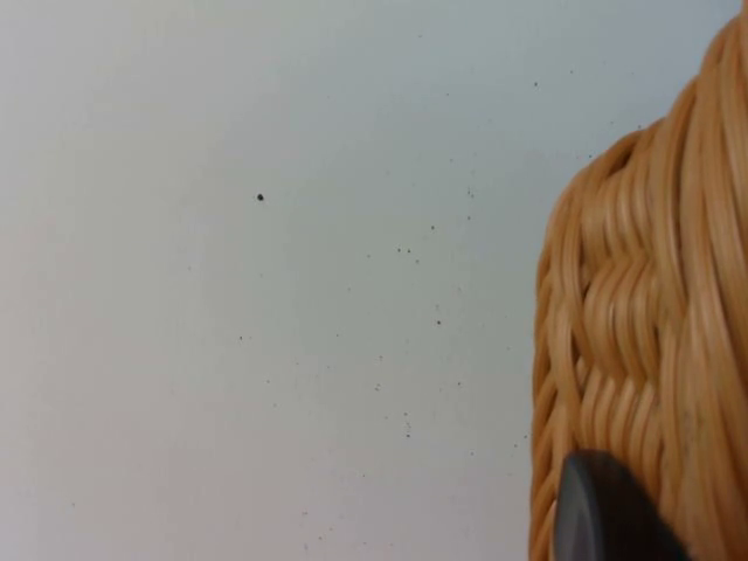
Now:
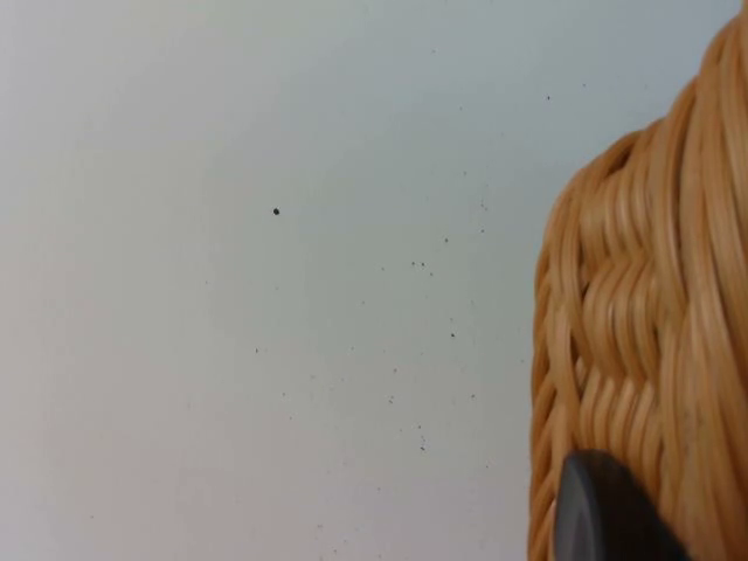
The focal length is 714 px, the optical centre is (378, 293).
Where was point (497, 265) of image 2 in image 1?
[484, 254]
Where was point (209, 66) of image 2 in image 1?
[194, 53]
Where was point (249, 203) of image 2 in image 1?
[234, 192]
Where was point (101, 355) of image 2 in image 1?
[85, 345]
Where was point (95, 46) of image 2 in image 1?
[78, 33]
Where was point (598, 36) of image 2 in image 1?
[589, 23]
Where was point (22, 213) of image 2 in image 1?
[5, 202]
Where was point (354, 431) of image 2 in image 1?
[340, 420]
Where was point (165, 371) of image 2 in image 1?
[150, 360]
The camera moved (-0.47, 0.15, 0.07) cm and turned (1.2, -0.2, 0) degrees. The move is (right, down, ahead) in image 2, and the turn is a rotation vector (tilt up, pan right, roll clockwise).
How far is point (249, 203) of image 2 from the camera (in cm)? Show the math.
Match in image 1: (234, 192)
Lens distortion: small
With the camera's turn undone = (234, 192) rotated by (-1.2, 0.2, 0) degrees = (237, 207)
Shift in x = 237 − 249 = -12 px
Pixels from centre = 237 − 378 = -141 px
Depth = (focal length × move right − pixels from centre × move ahead) ÷ shift = (714 × (-0.47) − (-141) × 0.07) ÷ (-12) = (-335.58 − (-9.87)) ÷ (-12) = -325.71 ÷ (-12) = 27.1 cm
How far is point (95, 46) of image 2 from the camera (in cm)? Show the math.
Match in image 1: (78, 33)
Lens distortion: small
With the camera's turn undone = (78, 33) rotated by (-1.2, 0.2, 0) degrees = (83, 50)
Shift in x = 83 − 95 = -12 px
Pixels from centre = 83 − 378 = -295 px
Depth = (focal length × move right − pixels from centre × move ahead) ÷ shift = (714 × (-0.47) − (-295) × 0.07) ÷ (-12) = (-335.58 − (-20.65)) ÷ (-12) = -314.93 ÷ (-12) = 26.2 cm
